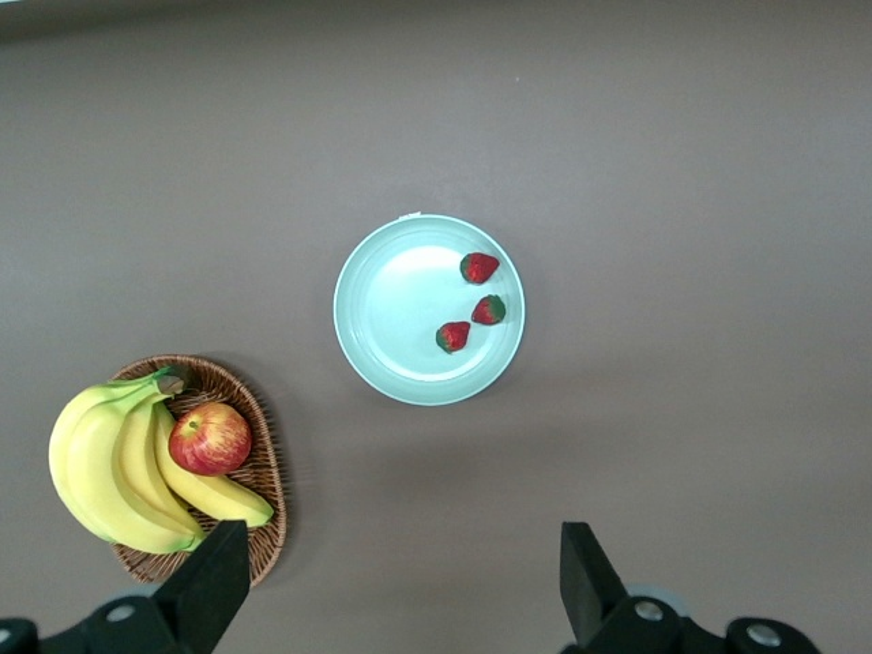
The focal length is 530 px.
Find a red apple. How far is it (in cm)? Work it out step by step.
Location: (209, 436)
Opposite edges: (178, 422), (247, 457)
Size in the image = sqrt((247 - 178)**2 + (457 - 422)**2) = 77 px
Physical size ~ 7.7 cm
Distance from the camera = focal length * physical size / size in the image = 530 * 7.7 / 77 = 53.0 cm
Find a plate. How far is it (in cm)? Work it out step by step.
Location: (397, 292)
Opposite edges: (333, 309), (525, 309)
Size in the image = 525 - 333 = 192 px
Physical size ~ 19.9 cm
Distance from the camera = focal length * physical size / size in the image = 530 * 19.9 / 192 = 54.9 cm
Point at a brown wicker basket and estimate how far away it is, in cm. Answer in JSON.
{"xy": [262, 465], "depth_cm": 57.4}
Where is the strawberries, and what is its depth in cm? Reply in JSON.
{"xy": [453, 337], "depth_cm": 54.5}
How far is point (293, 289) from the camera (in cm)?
57.4
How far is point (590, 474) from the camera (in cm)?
57.9
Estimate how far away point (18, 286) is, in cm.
58.7
